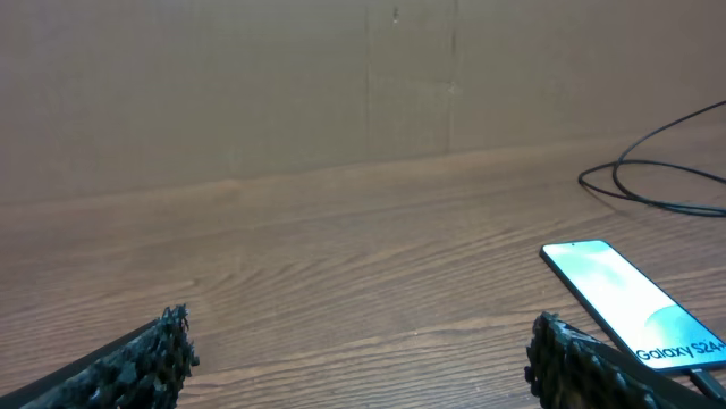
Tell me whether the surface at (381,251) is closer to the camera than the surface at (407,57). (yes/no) yes
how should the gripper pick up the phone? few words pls gently, by its long side edges
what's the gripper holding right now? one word nothing
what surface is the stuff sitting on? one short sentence It's on a brown wood-grain tabletop.
